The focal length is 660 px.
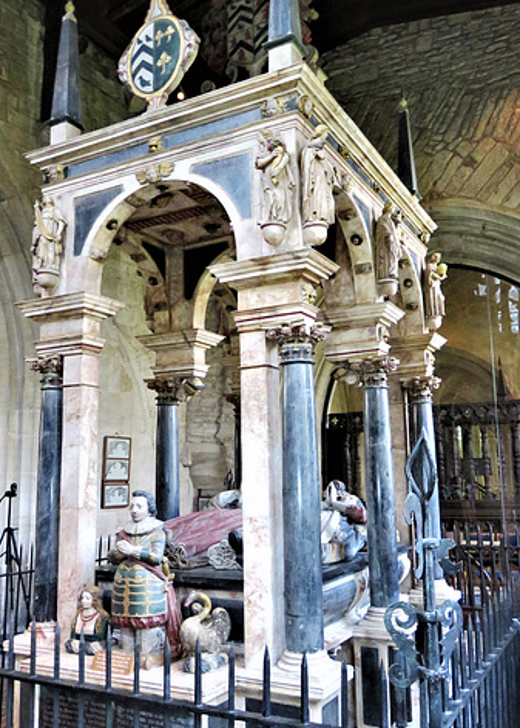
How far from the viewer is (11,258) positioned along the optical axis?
7148 mm

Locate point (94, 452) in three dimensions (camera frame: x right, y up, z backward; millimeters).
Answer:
(-1029, -553, -4085)

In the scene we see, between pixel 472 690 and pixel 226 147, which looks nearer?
pixel 472 690

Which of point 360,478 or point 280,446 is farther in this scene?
point 360,478

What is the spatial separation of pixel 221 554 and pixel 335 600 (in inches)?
31.0

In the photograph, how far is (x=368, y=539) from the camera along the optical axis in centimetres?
456

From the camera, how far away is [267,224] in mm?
3489

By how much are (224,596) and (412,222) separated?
135 inches

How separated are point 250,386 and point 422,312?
8.73 ft

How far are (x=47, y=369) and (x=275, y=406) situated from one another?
1575 mm

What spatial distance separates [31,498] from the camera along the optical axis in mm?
6757

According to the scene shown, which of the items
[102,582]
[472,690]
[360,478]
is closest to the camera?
[472,690]

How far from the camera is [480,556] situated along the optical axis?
5104 millimetres

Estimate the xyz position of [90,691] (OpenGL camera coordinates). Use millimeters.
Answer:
(-545, -1052, -2099)

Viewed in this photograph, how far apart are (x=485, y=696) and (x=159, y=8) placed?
4116 mm

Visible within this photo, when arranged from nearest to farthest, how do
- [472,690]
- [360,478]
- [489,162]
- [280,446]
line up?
1. [472,690]
2. [280,446]
3. [489,162]
4. [360,478]

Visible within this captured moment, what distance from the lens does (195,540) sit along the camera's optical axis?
14.7ft

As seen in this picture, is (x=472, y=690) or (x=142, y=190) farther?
(x=142, y=190)

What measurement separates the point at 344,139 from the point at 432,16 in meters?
5.30

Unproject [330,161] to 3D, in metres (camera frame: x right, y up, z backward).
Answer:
(0.42, 1.20, -3.92)

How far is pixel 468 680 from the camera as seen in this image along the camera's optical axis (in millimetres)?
2008

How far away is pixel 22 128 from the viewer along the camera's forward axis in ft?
24.1

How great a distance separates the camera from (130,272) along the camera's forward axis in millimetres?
8669
